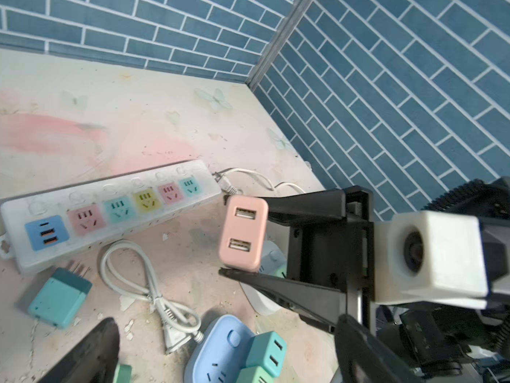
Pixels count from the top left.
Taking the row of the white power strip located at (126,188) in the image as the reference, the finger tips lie below it.
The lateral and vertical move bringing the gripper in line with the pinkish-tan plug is 0.011 meters to the right and 0.004 meters up.
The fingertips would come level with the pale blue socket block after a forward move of 0.136 meters.
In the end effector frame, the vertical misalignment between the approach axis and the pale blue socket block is 0.223 meters down.
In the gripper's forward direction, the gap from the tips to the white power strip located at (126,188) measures 0.252 meters.
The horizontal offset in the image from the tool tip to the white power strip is 0.145 meters to the left.
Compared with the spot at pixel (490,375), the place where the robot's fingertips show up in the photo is higher.
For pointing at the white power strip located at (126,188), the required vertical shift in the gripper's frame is down.
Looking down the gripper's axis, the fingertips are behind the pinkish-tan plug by 0.064 meters.
